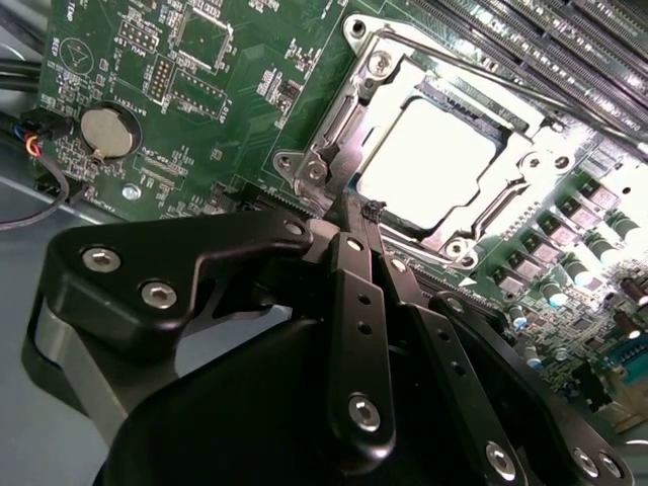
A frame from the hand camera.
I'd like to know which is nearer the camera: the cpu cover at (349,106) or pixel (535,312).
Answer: The cpu cover at (349,106).
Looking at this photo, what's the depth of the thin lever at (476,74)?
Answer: 5.5 inches.
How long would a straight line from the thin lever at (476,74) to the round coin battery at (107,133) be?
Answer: 5.5 inches.
